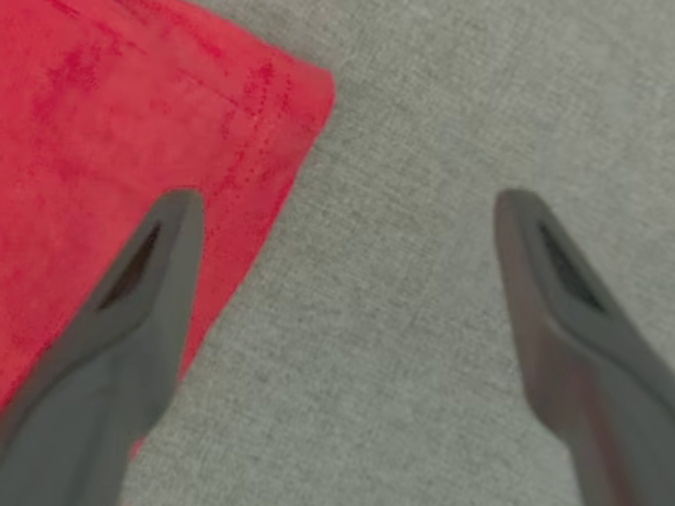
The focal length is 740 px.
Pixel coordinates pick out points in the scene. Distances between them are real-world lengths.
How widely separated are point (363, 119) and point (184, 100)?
48 mm

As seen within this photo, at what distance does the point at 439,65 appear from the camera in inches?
7.78

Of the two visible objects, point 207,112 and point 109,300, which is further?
point 207,112

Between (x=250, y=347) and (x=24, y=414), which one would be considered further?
(x=250, y=347)

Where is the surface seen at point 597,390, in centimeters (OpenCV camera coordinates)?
(2.7, 1.4, 7.8)

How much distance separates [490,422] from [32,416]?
0.538 feet

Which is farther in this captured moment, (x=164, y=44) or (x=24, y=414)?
(x=164, y=44)

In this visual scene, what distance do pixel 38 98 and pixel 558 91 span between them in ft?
0.458

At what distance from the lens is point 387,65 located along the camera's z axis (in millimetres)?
194

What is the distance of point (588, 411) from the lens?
0.078 meters

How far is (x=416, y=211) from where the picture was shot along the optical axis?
20.1 cm

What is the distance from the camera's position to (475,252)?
20.7 cm

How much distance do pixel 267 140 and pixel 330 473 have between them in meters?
0.093

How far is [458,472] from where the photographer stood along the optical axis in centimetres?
21.6

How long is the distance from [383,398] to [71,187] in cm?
10.0

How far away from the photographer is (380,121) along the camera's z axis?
0.643 ft

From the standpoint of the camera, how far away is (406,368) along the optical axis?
0.208 meters

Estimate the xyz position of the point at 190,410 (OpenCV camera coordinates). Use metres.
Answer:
(-0.038, 0.040, 0.196)

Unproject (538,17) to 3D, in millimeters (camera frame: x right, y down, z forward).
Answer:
(57, -67, 202)

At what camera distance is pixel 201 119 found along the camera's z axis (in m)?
0.182

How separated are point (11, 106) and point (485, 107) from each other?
12.3 cm
